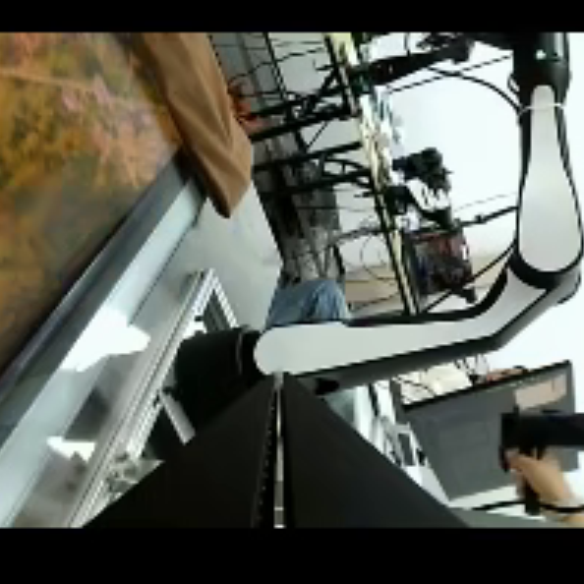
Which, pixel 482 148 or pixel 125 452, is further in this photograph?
pixel 482 148

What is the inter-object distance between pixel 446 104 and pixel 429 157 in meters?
1.54

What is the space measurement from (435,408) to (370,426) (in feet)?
0.59

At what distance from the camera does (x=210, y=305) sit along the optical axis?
0.89 m

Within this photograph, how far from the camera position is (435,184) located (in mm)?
2815

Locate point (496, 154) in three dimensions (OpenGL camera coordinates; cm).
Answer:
(128.2, 86.0, -445.3)

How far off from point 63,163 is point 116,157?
106mm

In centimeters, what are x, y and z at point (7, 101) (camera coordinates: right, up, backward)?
(-23.3, 15.6, -57.2)

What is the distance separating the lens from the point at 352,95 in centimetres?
250.2

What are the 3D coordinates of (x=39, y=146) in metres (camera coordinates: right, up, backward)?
(-0.218, 0.126, -0.606)

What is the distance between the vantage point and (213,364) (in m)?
0.70

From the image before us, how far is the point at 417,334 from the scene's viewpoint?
675 millimetres

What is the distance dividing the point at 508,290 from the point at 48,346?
1.378 feet

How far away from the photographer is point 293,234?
13.047 feet

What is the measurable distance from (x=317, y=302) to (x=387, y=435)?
0.91 meters

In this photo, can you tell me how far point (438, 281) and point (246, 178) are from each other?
229.3 centimetres

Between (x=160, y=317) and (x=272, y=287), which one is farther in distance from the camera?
(x=272, y=287)

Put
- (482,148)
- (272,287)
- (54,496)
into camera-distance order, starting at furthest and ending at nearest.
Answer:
(482,148) > (272,287) > (54,496)

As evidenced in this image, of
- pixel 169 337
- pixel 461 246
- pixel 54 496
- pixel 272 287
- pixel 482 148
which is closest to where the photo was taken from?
pixel 54 496

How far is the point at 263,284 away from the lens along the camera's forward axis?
3.709ft

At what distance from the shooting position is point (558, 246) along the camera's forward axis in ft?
2.17

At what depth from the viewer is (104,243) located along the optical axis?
68.2cm

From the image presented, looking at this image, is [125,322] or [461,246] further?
[461,246]
